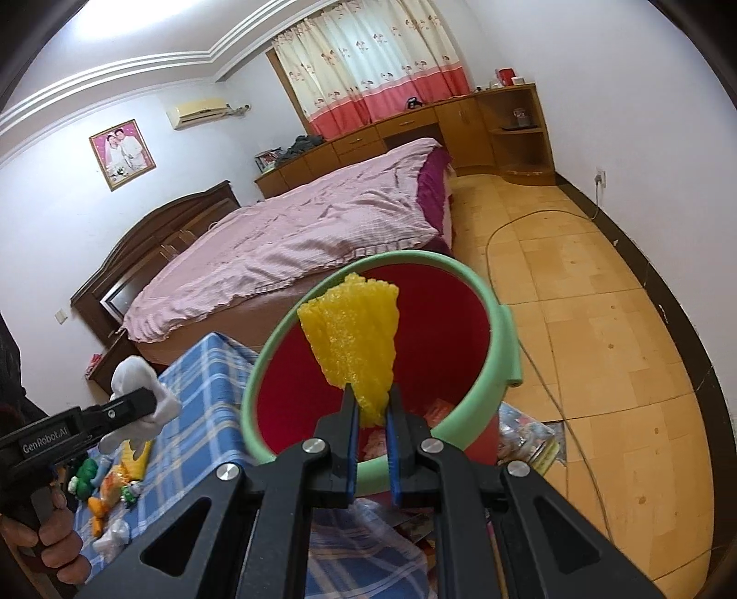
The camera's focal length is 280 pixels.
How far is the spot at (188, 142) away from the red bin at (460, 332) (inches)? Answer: 133.3
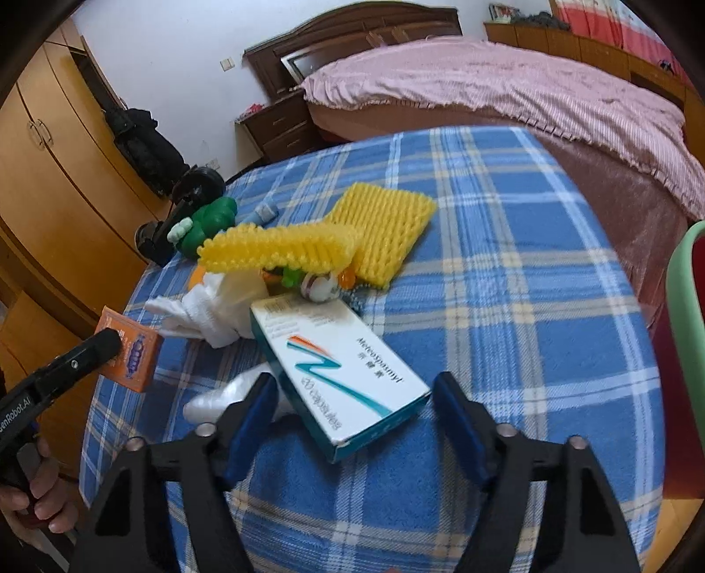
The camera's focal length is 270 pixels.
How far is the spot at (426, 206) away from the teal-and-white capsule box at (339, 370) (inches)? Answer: 4.9
